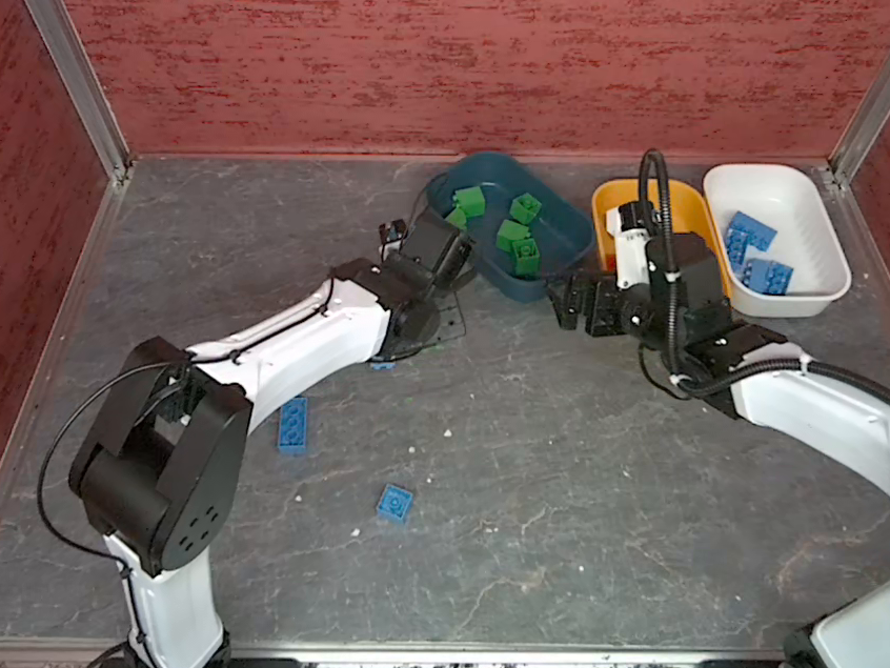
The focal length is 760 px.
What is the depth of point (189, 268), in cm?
110.8
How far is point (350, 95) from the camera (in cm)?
117.6
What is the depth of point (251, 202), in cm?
118.7
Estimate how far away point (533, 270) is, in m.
1.082
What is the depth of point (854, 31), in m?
1.080
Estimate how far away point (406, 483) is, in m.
0.905
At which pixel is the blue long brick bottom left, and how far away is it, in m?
(395, 502), 0.875 m
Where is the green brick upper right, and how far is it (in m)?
(512, 236), 1.106 m
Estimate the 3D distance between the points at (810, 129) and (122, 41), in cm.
107.0
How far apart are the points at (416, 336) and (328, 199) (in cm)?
53.6
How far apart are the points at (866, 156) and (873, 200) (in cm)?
7.4
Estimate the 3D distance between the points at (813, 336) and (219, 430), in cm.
85.2
